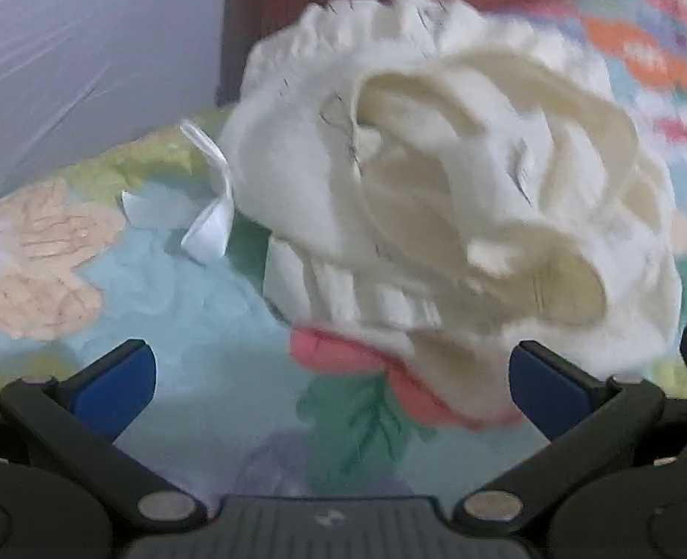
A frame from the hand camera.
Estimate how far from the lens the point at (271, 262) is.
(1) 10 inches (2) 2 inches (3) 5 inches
1

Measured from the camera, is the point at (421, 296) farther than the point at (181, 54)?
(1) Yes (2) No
2

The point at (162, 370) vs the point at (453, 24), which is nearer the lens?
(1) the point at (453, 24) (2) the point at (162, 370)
2

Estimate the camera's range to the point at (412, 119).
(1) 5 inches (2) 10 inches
2

